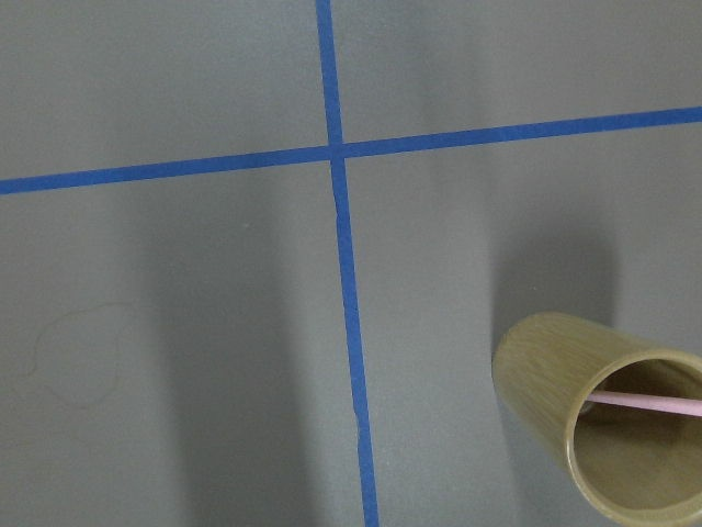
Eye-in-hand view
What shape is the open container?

It is a cylinder with a round opening.

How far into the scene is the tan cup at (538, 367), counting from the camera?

28 centimeters

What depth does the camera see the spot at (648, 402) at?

25 centimeters

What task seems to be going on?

Possibly placing or removing a stick

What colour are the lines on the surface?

Blue

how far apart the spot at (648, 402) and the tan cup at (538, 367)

5 centimeters

